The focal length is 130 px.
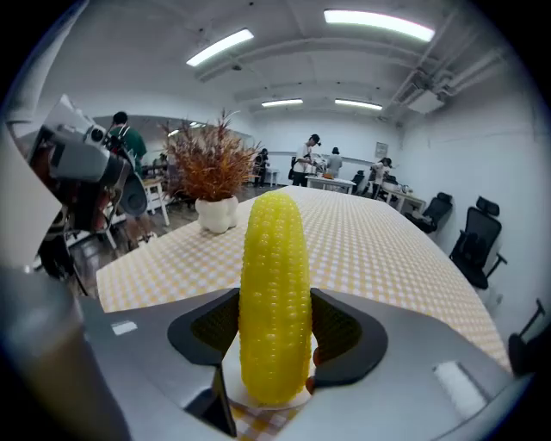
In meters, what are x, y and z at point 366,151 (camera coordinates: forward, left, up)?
(3.506, -3.024, 2.362)

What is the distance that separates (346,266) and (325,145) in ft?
15.981

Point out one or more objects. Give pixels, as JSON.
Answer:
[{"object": "corn cob", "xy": [274, 257]}]

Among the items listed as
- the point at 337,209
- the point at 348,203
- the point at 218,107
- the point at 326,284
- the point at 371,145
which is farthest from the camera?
the point at 371,145

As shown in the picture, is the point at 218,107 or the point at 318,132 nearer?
the point at 218,107

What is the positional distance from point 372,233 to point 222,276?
413 millimetres

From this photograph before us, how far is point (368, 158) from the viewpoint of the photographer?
3572 millimetres

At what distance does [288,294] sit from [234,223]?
0.268m

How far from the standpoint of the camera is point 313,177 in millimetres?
2251

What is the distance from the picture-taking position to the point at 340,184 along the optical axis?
6.532ft

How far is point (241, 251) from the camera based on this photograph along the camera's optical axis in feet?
0.776

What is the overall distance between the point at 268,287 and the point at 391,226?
0.550 metres

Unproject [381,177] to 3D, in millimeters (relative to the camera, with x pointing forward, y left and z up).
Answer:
(2564, -2592, 1098)

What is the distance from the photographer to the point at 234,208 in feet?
0.988

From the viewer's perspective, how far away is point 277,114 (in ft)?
13.118

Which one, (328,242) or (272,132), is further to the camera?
(272,132)

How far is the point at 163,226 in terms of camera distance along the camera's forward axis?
1708mm

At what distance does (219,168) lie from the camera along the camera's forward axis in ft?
0.731
